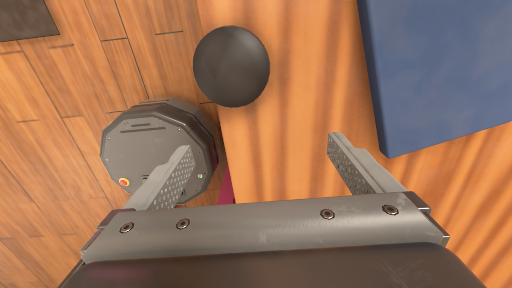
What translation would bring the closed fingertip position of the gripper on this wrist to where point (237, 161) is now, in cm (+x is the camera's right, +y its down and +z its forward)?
(-3.1, 2.3, 14.5)

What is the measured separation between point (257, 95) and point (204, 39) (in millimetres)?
81

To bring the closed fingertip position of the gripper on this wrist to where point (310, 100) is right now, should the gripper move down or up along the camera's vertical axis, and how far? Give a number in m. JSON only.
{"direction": "up", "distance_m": 0.062}

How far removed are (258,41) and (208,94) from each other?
0.080 m

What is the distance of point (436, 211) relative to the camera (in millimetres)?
350

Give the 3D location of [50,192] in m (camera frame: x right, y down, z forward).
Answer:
(-1.377, 0.325, 1.330)

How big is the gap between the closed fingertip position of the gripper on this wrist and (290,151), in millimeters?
144

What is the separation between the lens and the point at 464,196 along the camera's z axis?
1.096 ft

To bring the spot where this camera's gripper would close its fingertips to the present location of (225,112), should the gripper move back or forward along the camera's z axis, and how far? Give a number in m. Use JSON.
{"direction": "forward", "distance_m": 0.109}

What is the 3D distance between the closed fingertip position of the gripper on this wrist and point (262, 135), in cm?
12.5

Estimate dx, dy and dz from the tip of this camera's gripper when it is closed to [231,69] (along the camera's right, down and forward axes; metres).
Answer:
(-0.029, -0.085, 0.052)

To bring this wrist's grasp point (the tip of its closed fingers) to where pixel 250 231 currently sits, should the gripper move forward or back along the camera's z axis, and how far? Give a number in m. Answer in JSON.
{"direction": "back", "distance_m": 0.099}

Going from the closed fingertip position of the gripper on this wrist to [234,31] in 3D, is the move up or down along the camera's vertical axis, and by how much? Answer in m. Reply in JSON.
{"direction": "up", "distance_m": 0.120}

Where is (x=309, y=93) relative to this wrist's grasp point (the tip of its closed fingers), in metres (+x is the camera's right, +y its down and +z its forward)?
(0.067, -0.071, 0.096)

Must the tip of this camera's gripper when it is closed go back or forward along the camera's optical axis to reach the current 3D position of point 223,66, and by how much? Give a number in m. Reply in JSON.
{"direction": "forward", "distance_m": 0.050}

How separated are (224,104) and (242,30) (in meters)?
0.081

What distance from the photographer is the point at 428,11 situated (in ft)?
0.647

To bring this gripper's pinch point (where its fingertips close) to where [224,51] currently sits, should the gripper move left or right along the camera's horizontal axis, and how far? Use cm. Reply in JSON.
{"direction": "left", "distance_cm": 3.5}

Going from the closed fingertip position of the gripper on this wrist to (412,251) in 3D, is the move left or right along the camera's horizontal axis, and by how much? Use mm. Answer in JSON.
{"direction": "right", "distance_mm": 39}

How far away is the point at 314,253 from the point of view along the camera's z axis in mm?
55
